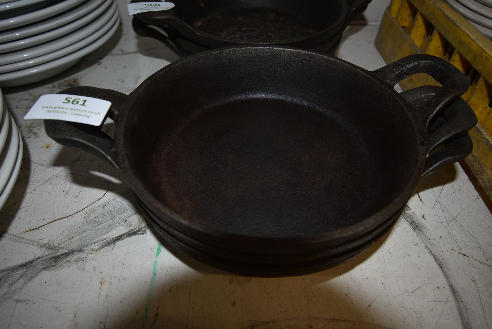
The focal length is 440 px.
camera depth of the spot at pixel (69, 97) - 28.2 cm.
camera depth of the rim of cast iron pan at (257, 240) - 23.3 cm.
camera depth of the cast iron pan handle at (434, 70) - 32.4 cm.
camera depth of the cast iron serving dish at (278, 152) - 35.4 cm.
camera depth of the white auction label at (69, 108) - 27.4 cm.
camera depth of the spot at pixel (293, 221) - 30.3 cm.
